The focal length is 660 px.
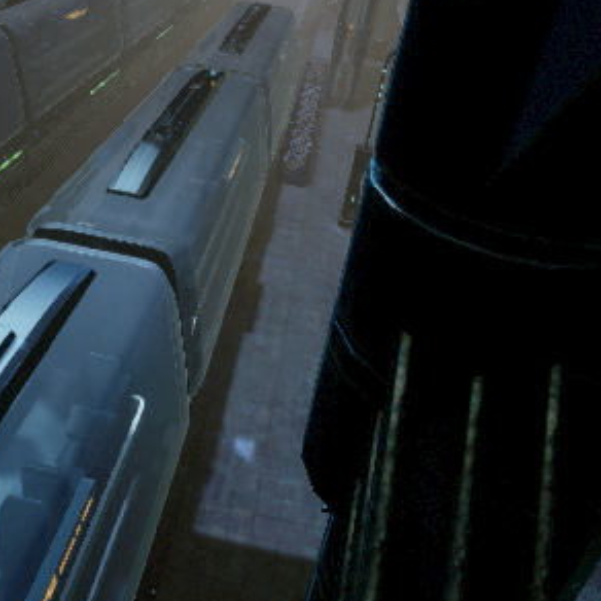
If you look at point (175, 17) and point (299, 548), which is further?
point (175, 17)

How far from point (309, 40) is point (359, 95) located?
12.4 m

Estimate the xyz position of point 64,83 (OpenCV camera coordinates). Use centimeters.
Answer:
(-812, -745, 2117)

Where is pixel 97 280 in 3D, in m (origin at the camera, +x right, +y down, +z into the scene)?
(-2.63, -0.27, 8.26)

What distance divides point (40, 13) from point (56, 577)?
65.3 ft

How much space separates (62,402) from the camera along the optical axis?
8.24 meters

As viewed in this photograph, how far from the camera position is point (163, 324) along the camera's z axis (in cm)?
857

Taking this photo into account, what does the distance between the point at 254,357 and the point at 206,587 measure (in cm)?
522

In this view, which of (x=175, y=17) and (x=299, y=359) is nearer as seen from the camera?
(x=299, y=359)

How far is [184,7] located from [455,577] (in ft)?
116

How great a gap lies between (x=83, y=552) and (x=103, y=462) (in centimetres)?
357

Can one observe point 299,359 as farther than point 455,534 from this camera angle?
Yes

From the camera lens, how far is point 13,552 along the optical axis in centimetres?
600

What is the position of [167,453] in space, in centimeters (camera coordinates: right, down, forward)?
(-186, 205, 917)

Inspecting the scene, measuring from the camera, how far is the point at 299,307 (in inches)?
638

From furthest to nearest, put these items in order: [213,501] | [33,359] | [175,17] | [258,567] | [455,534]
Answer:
[175,17], [213,501], [258,567], [33,359], [455,534]

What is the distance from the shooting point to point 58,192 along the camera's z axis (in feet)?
68.0

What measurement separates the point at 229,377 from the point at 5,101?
9765mm

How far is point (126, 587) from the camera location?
25.0 feet

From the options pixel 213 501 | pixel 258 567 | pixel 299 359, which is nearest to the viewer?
pixel 258 567

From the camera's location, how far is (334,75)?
27564 mm

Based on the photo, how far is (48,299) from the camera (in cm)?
658

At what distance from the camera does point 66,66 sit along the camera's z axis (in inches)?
828
